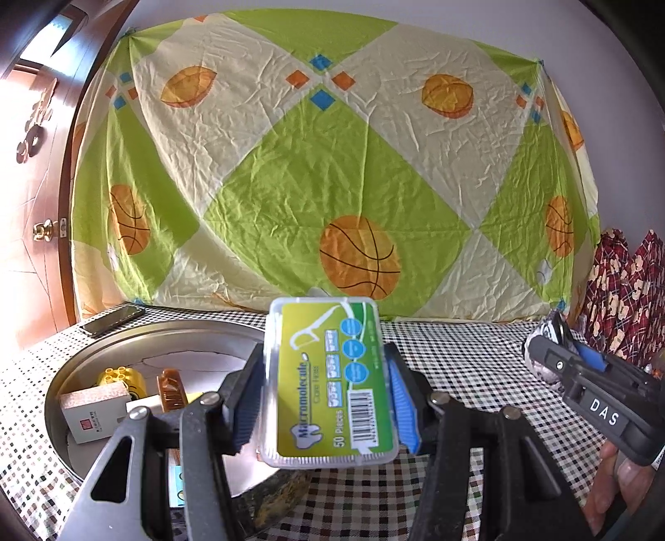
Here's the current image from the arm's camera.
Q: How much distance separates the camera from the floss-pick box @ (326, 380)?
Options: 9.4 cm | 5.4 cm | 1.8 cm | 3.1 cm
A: 9.4 cm
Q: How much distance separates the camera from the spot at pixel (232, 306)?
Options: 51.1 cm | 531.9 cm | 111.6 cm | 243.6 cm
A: 51.1 cm
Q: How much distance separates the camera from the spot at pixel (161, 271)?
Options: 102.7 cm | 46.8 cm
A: 46.8 cm
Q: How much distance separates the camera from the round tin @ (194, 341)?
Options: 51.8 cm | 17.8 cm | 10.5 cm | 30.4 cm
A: 30.4 cm
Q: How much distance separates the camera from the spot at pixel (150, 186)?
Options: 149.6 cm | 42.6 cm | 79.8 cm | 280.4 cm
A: 42.6 cm
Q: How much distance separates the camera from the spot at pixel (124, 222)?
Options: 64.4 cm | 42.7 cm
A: 42.7 cm
